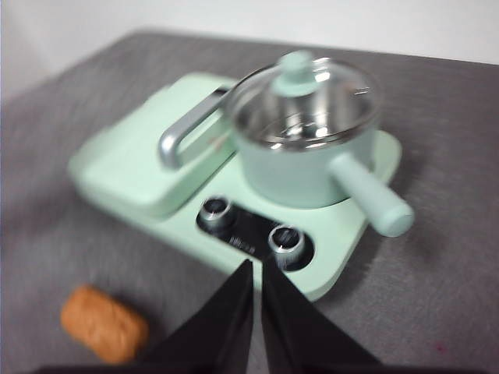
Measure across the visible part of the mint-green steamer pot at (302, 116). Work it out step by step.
True span ≈ 17.3 cm
Edges: (279, 204), (323, 58)
Apparent span = √((323 - 279)² + (204 - 58)²) = 152 px
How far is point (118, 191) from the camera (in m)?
0.390
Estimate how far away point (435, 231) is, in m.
0.395
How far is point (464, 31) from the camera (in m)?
0.611
